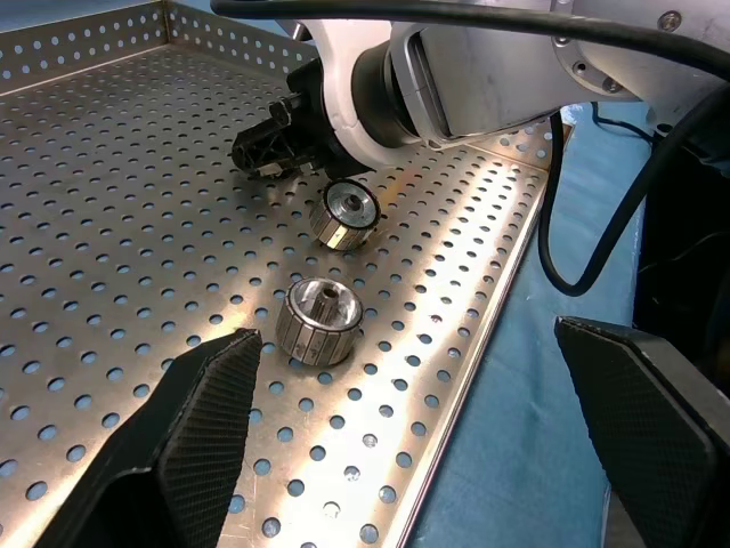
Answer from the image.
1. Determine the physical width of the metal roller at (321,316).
A grasp on the metal roller at (321,316) requires a jaw opening of about 3.6 cm.
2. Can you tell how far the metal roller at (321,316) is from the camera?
The camera sees the metal roller at (321,316) at a depth of 20.7 cm.
